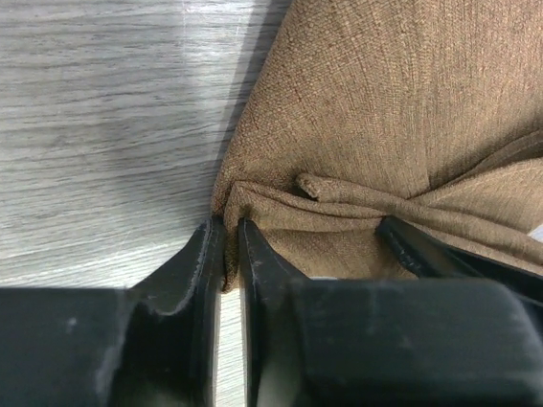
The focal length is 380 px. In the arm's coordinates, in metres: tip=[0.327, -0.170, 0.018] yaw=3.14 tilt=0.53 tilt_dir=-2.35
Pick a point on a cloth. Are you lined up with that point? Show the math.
Cloth: at (395, 104)
Spot straight below the gripper: (229, 225)
Gap right in the picture ≈ 0.078 m
Gap up in the picture ≈ 0.039 m
Picture right, in the arm's axes = (cos(yaw), sin(yaw)) = (cos(3.14), sin(3.14)) = (-1.000, 0.002)
Picture up, in the arm's axes = (-sin(yaw), cos(yaw)) = (-0.002, -1.000)
Move = gap right · picture right + gap up · picture up = 0.078 · (-1.000, 0.002) + 0.039 · (-0.002, -1.000) = (-0.078, -0.039) m
New position = tip + move = (0.327, -0.170) + (-0.078, -0.039) = (0.249, -0.209) m
Distance to move = √((-0.078)² + (-0.039)²) = 0.087 m
Lined up (within 0.02 m)? 0.087 ≥ 0.02, so no
